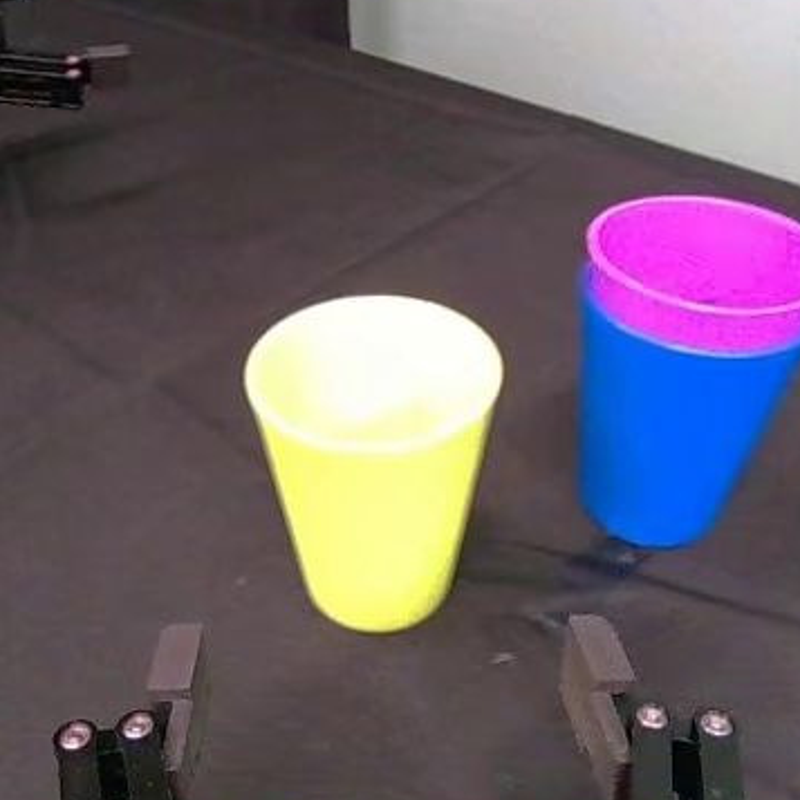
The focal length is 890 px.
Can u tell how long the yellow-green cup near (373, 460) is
around 9.5 centimeters
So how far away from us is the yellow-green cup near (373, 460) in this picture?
around 20.1 centimeters
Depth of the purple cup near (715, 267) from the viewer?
around 26.9 centimeters
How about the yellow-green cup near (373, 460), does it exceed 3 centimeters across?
yes
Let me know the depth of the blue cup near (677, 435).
around 24.2 centimeters
